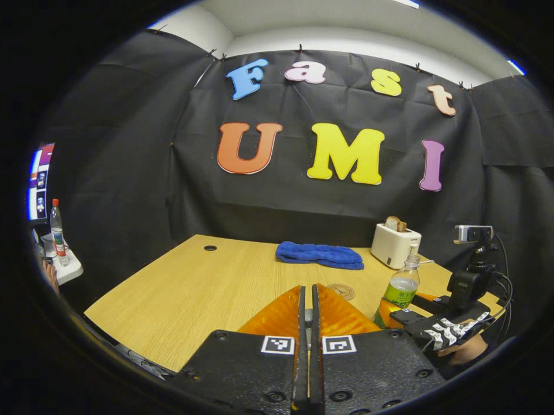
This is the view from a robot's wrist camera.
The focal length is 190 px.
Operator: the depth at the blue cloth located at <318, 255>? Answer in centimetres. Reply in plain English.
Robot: The blue cloth located at <318, 255> is at a depth of 61.6 centimeters.
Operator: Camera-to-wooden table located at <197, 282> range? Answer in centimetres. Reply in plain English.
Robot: The depth of the wooden table located at <197, 282> is 42.6 centimeters.
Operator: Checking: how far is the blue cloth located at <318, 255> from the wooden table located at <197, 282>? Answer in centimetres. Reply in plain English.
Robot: Measured in 3D, the distance from the blue cloth located at <318, 255> to the wooden table located at <197, 282> is 41.5 centimeters.
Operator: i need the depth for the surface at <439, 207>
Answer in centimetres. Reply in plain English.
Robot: In camera coordinates, the surface at <439, 207> has a depth of 64.5 centimeters.
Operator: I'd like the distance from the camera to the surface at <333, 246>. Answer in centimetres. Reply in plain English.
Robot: From the lens, the surface at <333, 246> is about 70.0 centimeters away.
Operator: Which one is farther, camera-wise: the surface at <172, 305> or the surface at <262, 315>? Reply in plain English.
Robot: Ranking the surface at <172, 305> and the surface at <262, 315> by depth, the farther comes out as the surface at <172, 305>.
